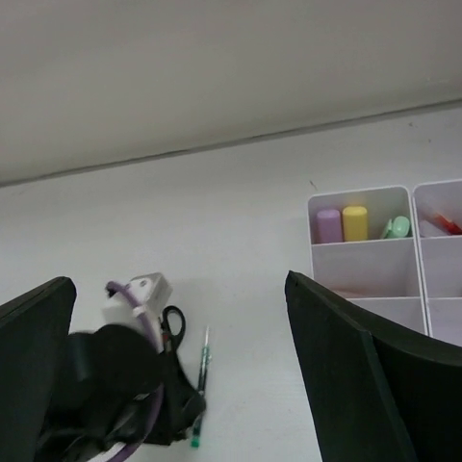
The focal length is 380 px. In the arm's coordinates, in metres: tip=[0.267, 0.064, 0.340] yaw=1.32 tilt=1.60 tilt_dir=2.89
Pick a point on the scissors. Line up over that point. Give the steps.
Scissors: pixel (178, 337)
Spot straight below the gripper: (303, 453)
Offset right in the image ≈ -0.133 m
Offset up in the image ≈ 0.144 m
Image right, in the arm's axes = (cos(yaw), sin(yaw)) = (cos(1.32), sin(1.32)) = (0.248, 0.969)
Image up, in the arm's axes = (-sin(yaw), cos(yaw)) = (-0.969, 0.248)
Move = offset right · image right + offset up · image up = -0.133 · (0.248, 0.969) + 0.144 · (-0.969, 0.248) = (-0.173, -0.093) m
Goal = tip + move = (0.267, 0.064) + (-0.173, -0.093) = (0.094, -0.029) m
Distance to move = √((-0.173)² + (-0.093)²) = 0.196 m
Lined up already (within 0.02 m)? 0.196 ≥ 0.02, so no
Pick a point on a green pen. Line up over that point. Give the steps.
Green pen: pixel (206, 342)
Spot straight below the gripper: (303, 453)
Offset right in the image ≈ -0.096 m
Offset up in the image ≈ 0.133 m
Image right, in the arm's axes = (cos(yaw), sin(yaw)) = (cos(1.32), sin(1.32)) = (0.248, 0.969)
Image up, in the arm's axes = (-sin(yaw), cos(yaw)) = (-0.969, 0.248)
Move = offset right · image right + offset up · image up = -0.096 · (0.248, 0.969) + 0.133 · (-0.969, 0.248) = (-0.153, -0.060) m
Goal = tip + move = (0.267, 0.064) + (-0.153, -0.060) = (0.114, 0.004) m
Distance to move = √((-0.153)² + (-0.060)²) = 0.164 m
Lined up already (within 0.02 m)? 0.164 ≥ 0.02, so no
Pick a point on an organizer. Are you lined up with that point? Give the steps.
Organizer: pixel (412, 279)
Spot straight below the gripper: (303, 453)
Offset right in the image ≈ 0.140 m
Offset up in the image ≈ 0.124 m
Image right, in the arm's axes = (cos(yaw), sin(yaw)) = (cos(1.32), sin(1.32)) = (0.248, 0.969)
Image up, in the arm's axes = (-sin(yaw), cos(yaw)) = (-0.969, 0.248)
Move = offset right · image right + offset up · image up = 0.140 · (0.248, 0.969) + 0.124 · (-0.969, 0.248) = (-0.085, 0.166) m
Goal = tip + move = (0.267, 0.064) + (-0.085, 0.166) = (0.182, 0.230) m
Distance to move = √((-0.085)² + 0.166²) = 0.186 m
Lined up (within 0.02 m)? 0.186 ≥ 0.02, so no
